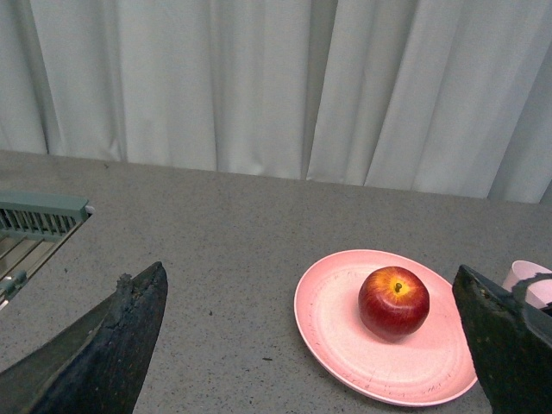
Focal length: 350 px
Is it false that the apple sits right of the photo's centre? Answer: no
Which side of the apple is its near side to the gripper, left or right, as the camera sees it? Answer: left
